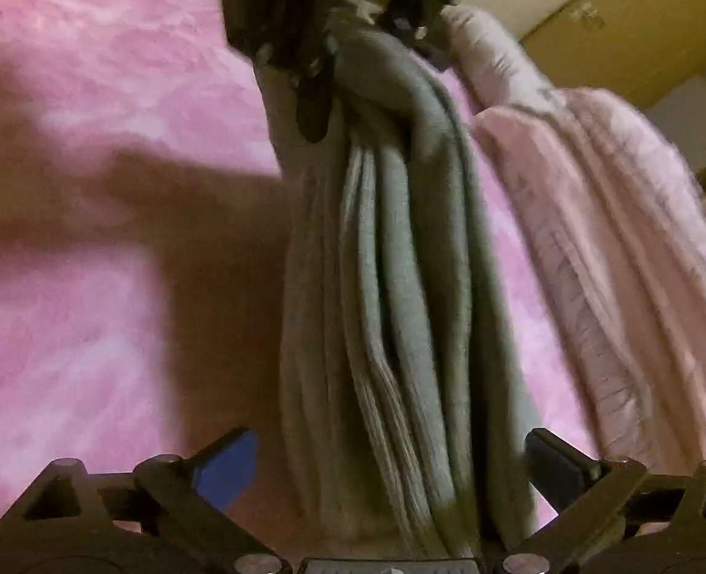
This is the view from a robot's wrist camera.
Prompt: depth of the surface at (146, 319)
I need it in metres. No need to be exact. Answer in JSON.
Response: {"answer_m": 0.23}

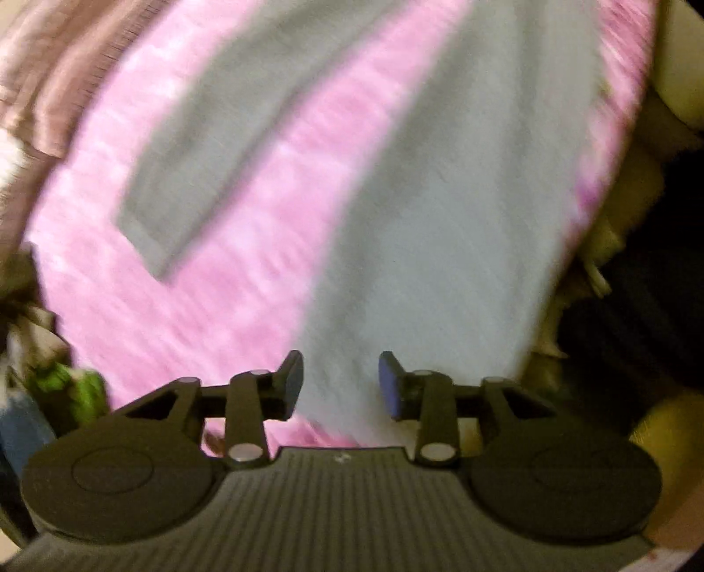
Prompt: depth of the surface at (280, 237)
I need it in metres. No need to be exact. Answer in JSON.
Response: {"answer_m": 0.29}

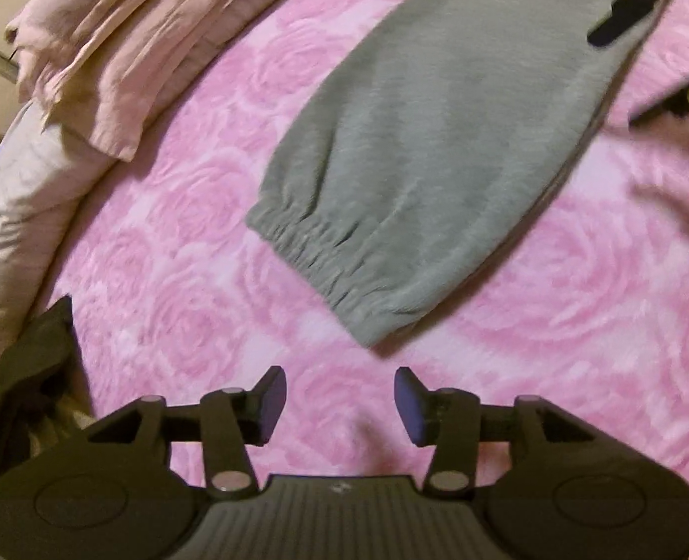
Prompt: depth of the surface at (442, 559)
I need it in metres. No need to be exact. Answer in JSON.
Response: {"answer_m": 0.04}

